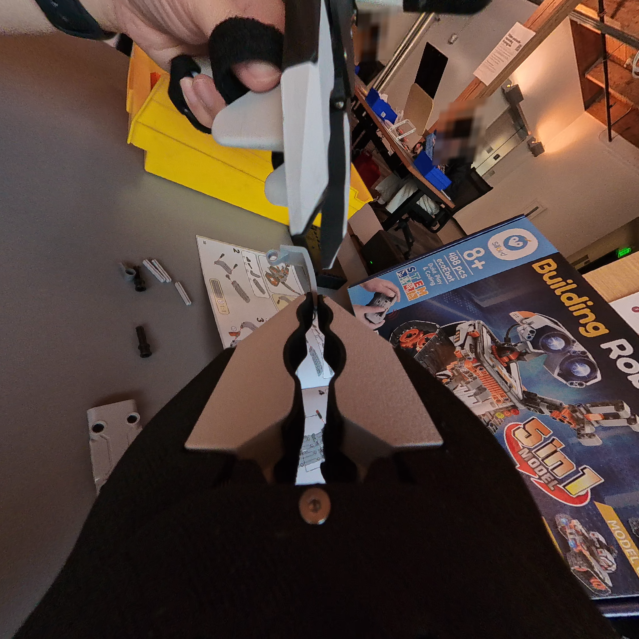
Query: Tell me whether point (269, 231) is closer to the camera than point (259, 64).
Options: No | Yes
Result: No
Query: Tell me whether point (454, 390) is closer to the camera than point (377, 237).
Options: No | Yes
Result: Yes
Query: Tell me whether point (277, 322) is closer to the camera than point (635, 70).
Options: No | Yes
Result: Yes
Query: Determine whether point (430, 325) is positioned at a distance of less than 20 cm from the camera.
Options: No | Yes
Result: No
